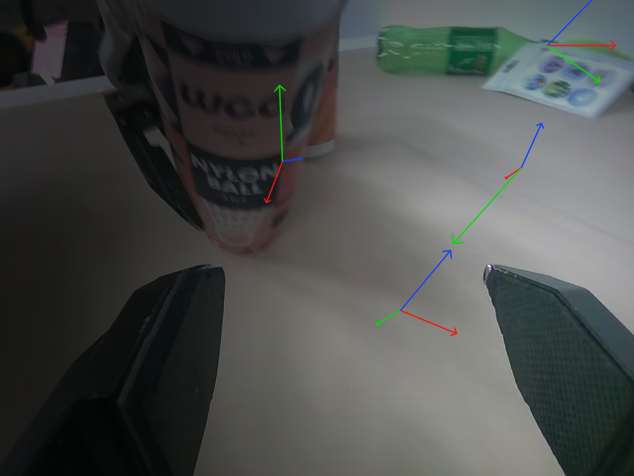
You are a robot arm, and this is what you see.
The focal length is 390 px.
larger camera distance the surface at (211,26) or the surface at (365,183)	surface at (365,183)
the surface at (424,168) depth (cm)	31
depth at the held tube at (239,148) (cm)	15
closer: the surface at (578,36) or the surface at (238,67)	surface at (238,67)
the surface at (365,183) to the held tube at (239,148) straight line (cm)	16
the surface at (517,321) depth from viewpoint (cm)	9
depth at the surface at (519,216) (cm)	25
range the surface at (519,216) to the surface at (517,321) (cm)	19
